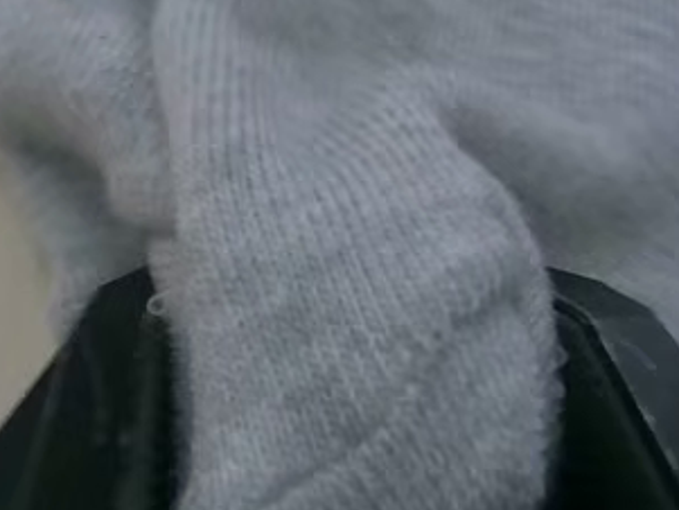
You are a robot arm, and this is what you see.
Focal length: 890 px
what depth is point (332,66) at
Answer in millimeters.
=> About 93 mm
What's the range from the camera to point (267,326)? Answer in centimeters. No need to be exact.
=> About 7 cm
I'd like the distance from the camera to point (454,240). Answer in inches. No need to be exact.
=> About 3 in
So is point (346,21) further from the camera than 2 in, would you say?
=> Yes
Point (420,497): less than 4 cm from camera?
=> No
